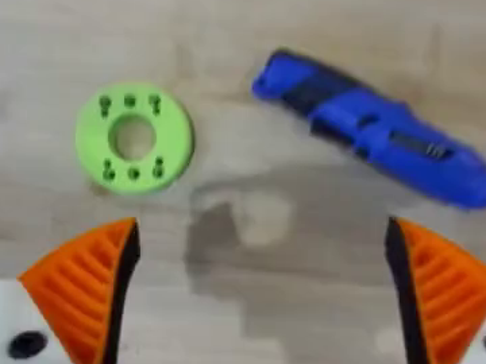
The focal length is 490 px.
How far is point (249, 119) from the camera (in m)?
0.404
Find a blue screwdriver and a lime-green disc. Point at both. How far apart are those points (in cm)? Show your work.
Blue screwdriver: at (354, 116), depth ≈ 36.7 cm
Lime-green disc: at (132, 100), depth ≈ 38.9 cm
Difference across the image ≈ 17.1 cm
Depth difference = 38.9 − 36.7 = 2.2 cm
Straight-line distance = √(difference across the image² + depth difference²) = √(17.1² + 2.2²) = 17.2 cm
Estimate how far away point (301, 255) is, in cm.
40.4
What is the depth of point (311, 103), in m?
0.370
